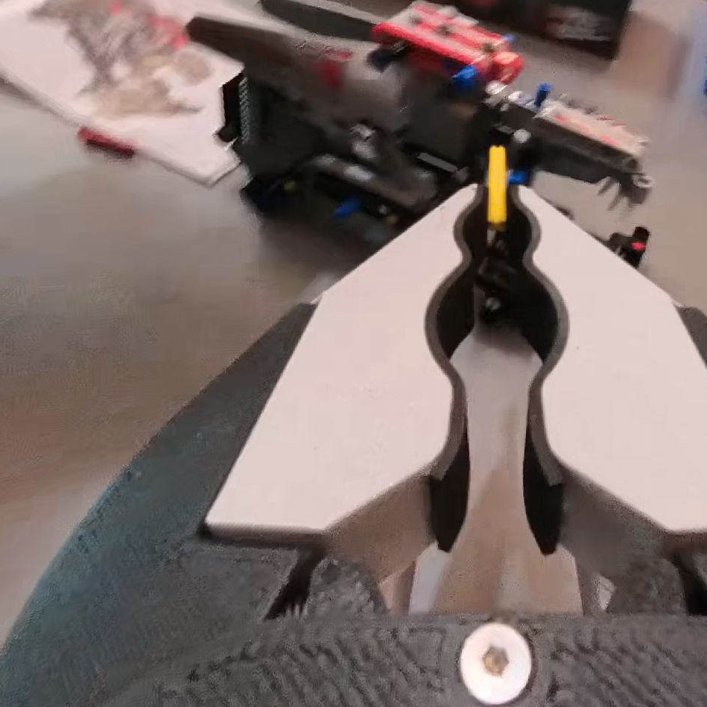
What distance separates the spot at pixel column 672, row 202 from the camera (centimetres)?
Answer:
26.1 centimetres
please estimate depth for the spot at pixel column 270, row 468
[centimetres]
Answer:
7.7 centimetres
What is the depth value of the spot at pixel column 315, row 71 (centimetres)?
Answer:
19.5 centimetres
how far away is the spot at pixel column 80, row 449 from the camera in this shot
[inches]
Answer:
8.3 inches
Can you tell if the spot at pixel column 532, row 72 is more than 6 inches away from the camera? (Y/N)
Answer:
Y
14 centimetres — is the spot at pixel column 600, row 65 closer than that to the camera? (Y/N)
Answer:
N
